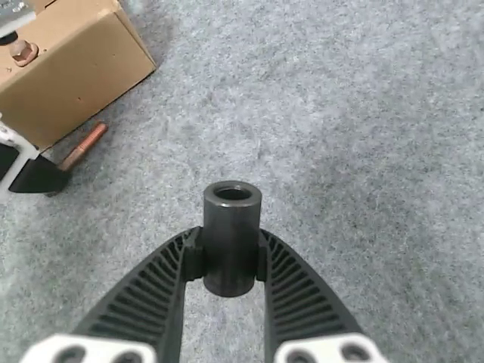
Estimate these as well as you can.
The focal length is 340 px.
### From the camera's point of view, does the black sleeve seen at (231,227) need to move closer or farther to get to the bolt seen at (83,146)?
farther

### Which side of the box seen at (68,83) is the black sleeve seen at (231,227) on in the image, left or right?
right

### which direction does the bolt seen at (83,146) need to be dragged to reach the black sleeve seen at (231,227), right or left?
right

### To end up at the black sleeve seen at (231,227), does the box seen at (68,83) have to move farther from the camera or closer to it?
closer

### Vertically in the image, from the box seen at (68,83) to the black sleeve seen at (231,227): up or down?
down

